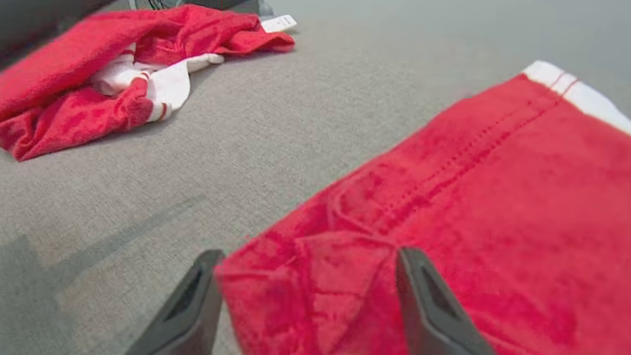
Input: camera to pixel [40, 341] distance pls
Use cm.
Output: about 17.4 centimeters
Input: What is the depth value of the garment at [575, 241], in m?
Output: about 0.106 meters
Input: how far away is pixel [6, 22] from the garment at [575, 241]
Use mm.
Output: about 152 millimeters
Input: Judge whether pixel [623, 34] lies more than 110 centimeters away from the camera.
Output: no
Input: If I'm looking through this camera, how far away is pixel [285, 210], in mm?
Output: about 204 millimeters
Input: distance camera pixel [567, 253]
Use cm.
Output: about 10.4 centimeters
